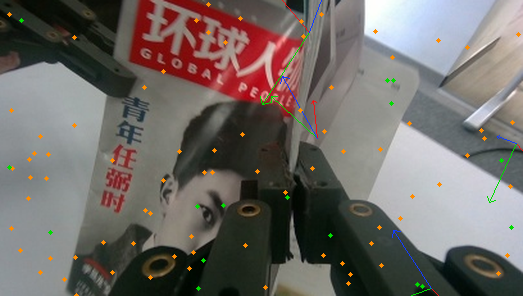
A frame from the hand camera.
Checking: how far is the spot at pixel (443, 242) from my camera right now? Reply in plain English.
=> In camera coordinates, the spot at pixel (443, 242) has a depth of 0.296 m.
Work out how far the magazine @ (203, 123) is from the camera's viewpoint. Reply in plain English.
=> The depth at the magazine @ (203, 123) is 0.178 m.
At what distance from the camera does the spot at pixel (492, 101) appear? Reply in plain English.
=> Relative to the camera, the spot at pixel (492, 101) sits at a depth of 1.488 m.
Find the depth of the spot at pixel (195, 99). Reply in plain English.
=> The picture puts the spot at pixel (195, 99) at a depth of 0.177 m.
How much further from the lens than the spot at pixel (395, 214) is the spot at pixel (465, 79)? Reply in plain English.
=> Seen from the camera, the spot at pixel (465, 79) lies further off than the spot at pixel (395, 214) by about 1.342 m.
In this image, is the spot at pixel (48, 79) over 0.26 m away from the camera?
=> Yes
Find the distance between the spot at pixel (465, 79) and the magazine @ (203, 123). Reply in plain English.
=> In the real scene, the spot at pixel (465, 79) and the magazine @ (203, 123) are separated by 1.982 m, point to point.
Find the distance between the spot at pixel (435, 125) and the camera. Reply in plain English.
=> The camera sees the spot at pixel (435, 125) at a depth of 1.398 m.
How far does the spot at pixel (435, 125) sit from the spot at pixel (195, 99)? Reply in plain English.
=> As the crow flies, the spot at pixel (195, 99) to the spot at pixel (435, 125) is 1.532 m.
